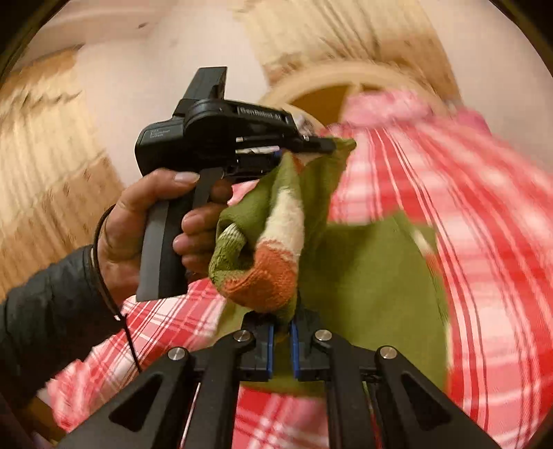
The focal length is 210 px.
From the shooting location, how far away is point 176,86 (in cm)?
160.4

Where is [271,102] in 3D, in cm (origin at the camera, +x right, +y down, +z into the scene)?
(-6.0, -108.0, 145.7)

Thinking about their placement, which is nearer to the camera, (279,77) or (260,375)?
(260,375)

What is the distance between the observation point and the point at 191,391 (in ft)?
0.19

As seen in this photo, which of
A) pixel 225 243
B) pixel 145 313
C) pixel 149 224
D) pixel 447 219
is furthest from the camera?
pixel 145 313

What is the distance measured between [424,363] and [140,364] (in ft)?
1.10

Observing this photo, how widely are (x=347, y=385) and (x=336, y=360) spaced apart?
0.01 m

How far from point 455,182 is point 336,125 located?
1.32 m

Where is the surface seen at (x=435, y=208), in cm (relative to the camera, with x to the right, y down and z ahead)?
(23.2, -4.2, 24.9)

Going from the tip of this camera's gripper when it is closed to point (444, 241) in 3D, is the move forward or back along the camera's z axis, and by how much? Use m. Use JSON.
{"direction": "forward", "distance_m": 0.072}

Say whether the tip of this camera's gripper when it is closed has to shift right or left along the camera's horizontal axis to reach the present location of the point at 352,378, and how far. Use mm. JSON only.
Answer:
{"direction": "right", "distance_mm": 22}

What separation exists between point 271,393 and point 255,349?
0.11m

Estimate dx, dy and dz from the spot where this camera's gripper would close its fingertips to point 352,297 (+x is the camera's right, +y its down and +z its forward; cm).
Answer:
(6.9, 2.1, 5.8)

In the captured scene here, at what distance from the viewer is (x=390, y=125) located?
2.856ft

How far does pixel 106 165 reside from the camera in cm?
114.4

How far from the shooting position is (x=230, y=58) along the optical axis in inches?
52.08

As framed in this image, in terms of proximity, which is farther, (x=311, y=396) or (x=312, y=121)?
(x=312, y=121)

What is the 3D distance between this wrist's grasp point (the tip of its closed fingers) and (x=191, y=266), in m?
0.06

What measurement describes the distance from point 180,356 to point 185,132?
0.12m

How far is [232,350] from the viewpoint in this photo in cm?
6.8

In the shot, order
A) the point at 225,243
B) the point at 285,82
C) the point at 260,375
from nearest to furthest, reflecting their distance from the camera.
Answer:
1. the point at 260,375
2. the point at 225,243
3. the point at 285,82

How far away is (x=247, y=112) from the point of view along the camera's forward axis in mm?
112

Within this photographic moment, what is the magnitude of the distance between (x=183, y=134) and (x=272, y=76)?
1715mm

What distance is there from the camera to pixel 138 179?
146.2cm

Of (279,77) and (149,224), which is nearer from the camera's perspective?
(149,224)

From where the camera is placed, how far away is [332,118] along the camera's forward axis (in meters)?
1.38

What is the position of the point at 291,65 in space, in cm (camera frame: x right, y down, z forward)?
(9.4, -131.8, 122.4)
